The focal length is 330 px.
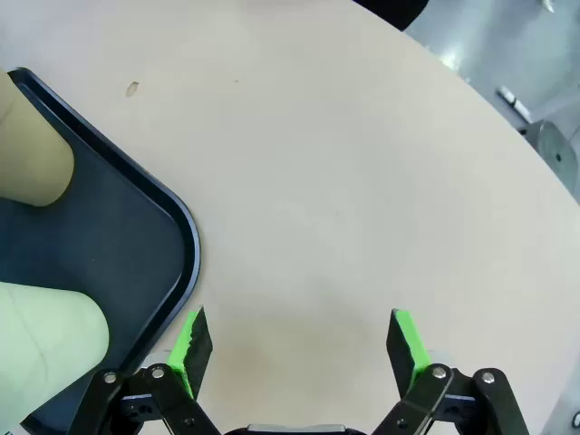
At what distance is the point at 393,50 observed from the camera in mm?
299

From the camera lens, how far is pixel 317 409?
0.236 m

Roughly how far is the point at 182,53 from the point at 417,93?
232 mm

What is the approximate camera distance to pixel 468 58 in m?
1.369

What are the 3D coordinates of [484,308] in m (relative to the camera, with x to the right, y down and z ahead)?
(0.183, 0.077, 0.267)

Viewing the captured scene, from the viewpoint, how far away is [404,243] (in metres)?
0.266

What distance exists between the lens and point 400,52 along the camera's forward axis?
300 mm

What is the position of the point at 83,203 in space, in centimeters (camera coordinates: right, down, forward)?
(-17.3, -2.0, 23.5)

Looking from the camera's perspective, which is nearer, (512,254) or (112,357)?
(112,357)

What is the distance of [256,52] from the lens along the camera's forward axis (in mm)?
278

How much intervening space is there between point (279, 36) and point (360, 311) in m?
0.265

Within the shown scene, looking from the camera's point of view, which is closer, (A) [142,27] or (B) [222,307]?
(B) [222,307]

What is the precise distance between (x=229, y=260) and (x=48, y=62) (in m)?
0.297

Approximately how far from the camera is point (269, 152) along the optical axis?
26.3 cm

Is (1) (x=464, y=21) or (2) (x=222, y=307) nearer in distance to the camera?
(2) (x=222, y=307)

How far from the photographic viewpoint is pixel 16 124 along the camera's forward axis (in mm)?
149

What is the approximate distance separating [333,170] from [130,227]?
0.171 metres

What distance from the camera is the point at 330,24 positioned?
294 millimetres

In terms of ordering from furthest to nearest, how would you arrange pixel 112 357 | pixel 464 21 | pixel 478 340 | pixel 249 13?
pixel 464 21
pixel 249 13
pixel 478 340
pixel 112 357

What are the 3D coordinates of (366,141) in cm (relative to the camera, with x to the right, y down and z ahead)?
(6.6, -7.5, 27.6)

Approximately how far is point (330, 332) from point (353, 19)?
1.027 feet

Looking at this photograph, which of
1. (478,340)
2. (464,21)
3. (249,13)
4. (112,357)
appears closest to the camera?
(112,357)

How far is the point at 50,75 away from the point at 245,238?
274 mm
